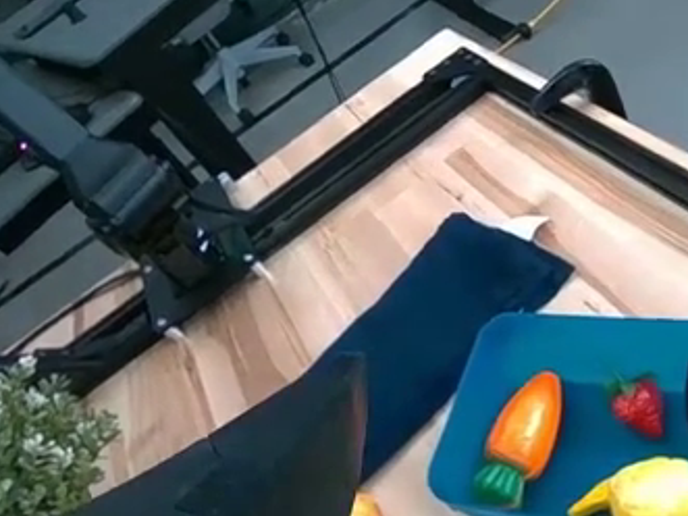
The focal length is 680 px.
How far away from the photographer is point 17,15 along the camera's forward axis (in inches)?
57.82

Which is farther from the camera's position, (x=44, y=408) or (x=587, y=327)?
(x=44, y=408)

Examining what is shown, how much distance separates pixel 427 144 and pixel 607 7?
6.262 ft

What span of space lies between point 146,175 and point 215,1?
0.578 meters

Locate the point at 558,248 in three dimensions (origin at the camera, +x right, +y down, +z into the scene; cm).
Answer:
(17.3, -0.8, 52.5)

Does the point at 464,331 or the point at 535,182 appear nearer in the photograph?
the point at 464,331

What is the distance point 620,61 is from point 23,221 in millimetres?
1730

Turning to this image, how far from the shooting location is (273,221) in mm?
755

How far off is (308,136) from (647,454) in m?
0.603

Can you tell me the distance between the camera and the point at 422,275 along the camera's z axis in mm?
567

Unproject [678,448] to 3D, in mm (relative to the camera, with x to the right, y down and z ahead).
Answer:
(196, 113, 368)

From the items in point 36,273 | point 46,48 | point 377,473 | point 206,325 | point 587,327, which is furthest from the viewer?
point 36,273

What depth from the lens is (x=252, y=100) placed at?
3.166 metres

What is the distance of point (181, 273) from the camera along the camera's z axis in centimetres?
71.9

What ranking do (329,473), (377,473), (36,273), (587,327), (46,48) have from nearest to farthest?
(329,473), (587,327), (377,473), (46,48), (36,273)

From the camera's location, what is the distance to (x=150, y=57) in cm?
108.8

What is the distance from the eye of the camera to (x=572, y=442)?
16.10 inches

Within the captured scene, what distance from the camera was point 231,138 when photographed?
1.157 m

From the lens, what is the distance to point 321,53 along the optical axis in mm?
3148

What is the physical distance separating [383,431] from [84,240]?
9.155ft

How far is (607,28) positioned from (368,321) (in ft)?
6.587

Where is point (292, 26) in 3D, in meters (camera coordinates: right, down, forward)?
(-0.245, -1.161, 3.492)

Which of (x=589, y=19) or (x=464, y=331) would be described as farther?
(x=589, y=19)
